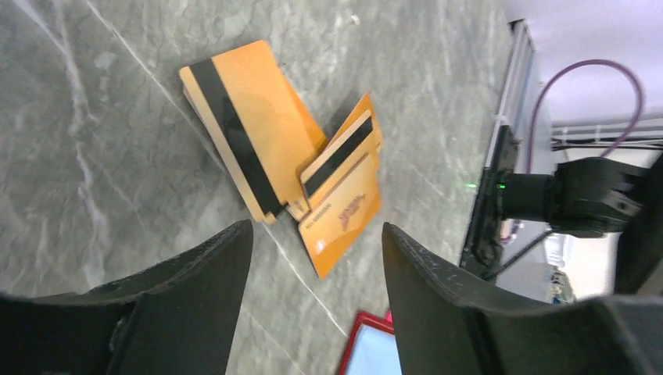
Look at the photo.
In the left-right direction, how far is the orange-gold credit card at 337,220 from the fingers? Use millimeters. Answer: right 10
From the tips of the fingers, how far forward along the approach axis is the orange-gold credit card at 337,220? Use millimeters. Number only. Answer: 51
